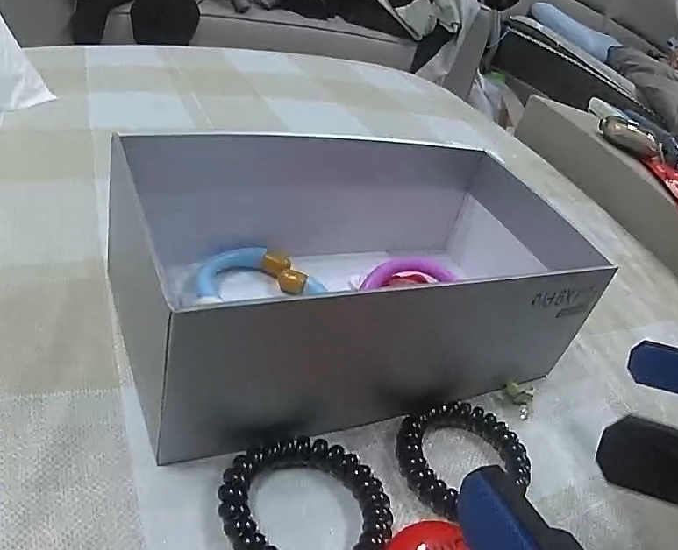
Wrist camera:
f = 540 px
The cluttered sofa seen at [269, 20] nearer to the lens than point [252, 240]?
no
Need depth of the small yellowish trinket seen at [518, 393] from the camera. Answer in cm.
21.5 centimetres
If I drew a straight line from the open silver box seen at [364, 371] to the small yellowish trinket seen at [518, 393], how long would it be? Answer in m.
0.089 metres
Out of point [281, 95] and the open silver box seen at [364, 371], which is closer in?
the open silver box seen at [364, 371]
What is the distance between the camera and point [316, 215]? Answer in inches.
9.6 inches
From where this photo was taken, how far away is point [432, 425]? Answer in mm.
193 millimetres
